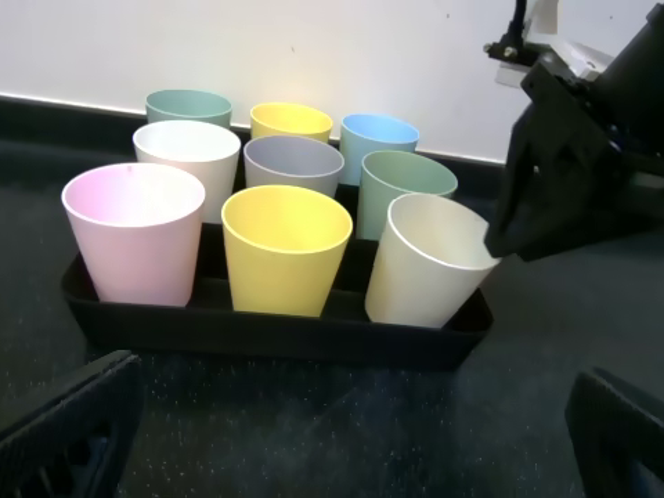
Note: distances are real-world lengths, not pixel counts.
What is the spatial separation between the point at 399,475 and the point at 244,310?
0.408ft

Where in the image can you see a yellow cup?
(288, 249)

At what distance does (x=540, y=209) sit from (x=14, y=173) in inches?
18.04

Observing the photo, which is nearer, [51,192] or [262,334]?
[262,334]

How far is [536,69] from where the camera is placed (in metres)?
0.21

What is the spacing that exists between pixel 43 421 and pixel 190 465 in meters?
0.18

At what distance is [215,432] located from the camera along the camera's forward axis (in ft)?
0.79

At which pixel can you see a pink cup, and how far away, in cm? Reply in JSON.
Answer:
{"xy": [136, 228], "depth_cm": 23.4}

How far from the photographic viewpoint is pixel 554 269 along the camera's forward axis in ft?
1.49

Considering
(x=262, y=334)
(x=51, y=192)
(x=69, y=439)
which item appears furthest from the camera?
(x=51, y=192)

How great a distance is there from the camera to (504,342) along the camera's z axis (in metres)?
0.34

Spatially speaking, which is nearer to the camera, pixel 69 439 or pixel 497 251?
pixel 69 439

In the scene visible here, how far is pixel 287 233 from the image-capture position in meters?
0.30

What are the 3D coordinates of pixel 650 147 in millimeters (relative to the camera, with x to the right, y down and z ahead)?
(128, -41, 179)

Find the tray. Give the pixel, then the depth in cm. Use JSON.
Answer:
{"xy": [274, 332], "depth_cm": 27.5}

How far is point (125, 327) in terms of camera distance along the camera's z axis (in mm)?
265

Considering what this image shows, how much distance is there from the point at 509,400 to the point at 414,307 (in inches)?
3.59

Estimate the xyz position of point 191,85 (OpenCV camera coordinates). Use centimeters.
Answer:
(-14.3, -16.7, 45.6)

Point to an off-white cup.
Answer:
(432, 256)

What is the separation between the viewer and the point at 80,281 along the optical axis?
274 millimetres

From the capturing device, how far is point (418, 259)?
0.26 meters
